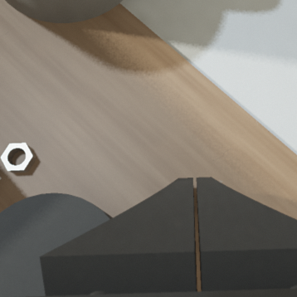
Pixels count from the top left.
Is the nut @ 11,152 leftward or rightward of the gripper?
left
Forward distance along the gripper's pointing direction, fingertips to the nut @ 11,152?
about 7 mm
